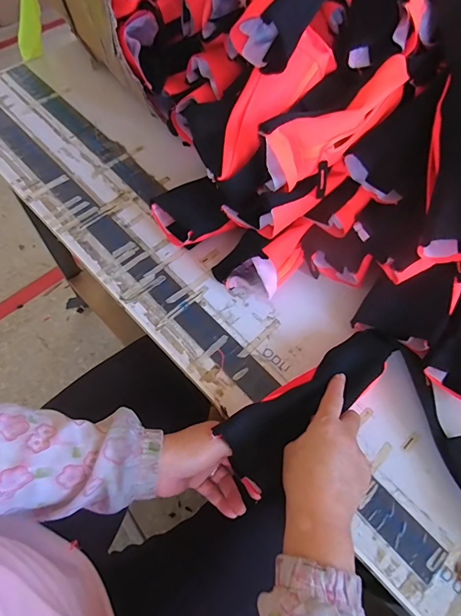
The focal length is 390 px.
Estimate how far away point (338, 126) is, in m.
0.435
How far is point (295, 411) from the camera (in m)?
0.409
